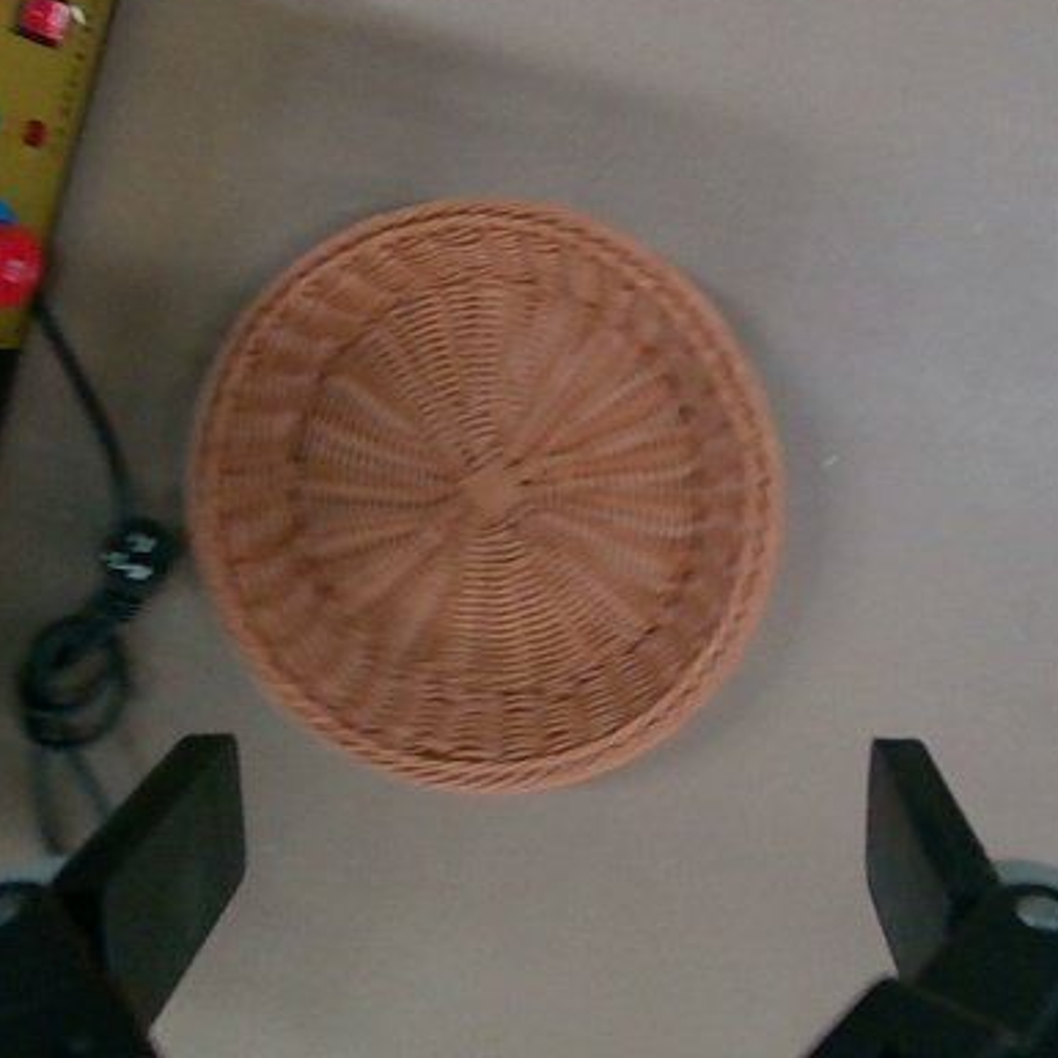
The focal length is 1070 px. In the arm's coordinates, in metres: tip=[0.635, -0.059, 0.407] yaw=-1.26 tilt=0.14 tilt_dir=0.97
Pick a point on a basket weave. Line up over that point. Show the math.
Basket weave: pixel (485, 479)
Spot straight below the gripper: (677, 470)
Error right in the picture: about -0.100 m
Error up in the picture: about -0.005 m
Picture right, in the arm's axes = (cos(yaw), sin(yaw)) = (cos(-1.26), sin(-1.26)) = (0.306, -0.952)
Picture up, in the arm's axes = (-sin(yaw), cos(yaw)) = (0.952, 0.306)
Move = error right * picture right + error up * picture up = -0.100 * (0.306, -0.952) + (-0.005) * (0.952, 0.306) = (-0.035, 0.094) m
Goal = tip + move = (0.635, -0.059) + (-0.035, 0.094) = (0.600, 0.035) m
Length of the move = sqrt((-0.035)^2 + 0.094^2) = 0.100 m
Lined up before moving (within 0.02 m)? 0.100 >= 0.02, so no
